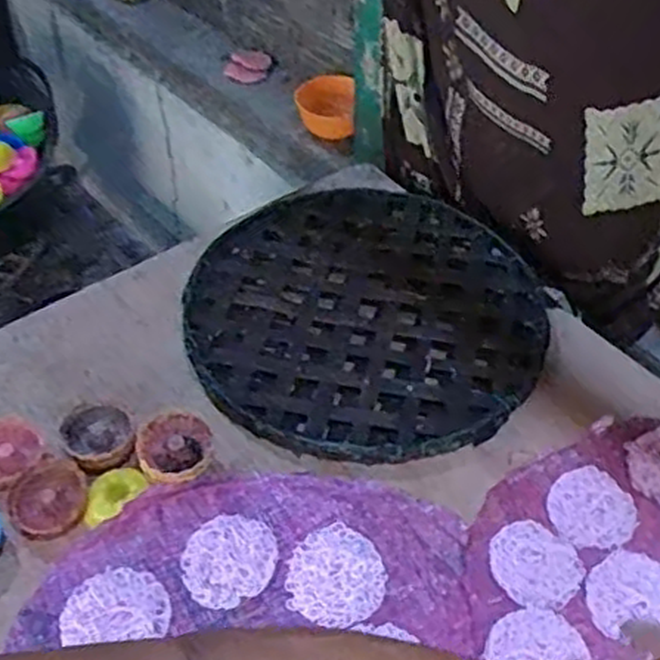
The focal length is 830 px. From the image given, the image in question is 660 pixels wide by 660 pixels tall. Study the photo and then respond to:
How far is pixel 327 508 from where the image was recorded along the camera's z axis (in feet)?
2.211

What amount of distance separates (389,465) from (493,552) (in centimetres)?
11.4

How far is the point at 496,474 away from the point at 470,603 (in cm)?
11.7

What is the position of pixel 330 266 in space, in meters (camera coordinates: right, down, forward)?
(0.000, -0.066, 0.862)

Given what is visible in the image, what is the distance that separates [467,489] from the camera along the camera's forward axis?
69.3 centimetres

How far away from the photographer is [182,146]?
1.395 m

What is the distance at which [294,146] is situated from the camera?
1215mm

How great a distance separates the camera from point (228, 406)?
723mm

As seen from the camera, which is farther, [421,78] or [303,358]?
[421,78]

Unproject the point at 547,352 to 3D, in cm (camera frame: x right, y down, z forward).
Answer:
(21.0, 2.1, 79.2)

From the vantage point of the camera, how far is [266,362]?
76.1 centimetres

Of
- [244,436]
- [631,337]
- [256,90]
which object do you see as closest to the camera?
[244,436]

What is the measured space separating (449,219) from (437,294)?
0.118 metres

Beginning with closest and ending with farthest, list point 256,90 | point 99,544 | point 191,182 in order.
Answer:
point 99,544 < point 256,90 < point 191,182

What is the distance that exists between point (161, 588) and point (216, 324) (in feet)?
0.849

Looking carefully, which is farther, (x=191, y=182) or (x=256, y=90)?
(x=191, y=182)

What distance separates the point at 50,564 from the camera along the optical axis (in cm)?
62.4

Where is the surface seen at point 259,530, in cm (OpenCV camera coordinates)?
(-5.6, 15.8, 65.4)

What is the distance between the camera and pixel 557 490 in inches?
27.08

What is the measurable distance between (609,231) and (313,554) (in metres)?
0.431

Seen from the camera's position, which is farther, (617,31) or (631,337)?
(631,337)

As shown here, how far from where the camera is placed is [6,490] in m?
0.652

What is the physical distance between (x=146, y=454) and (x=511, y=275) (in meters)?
0.415
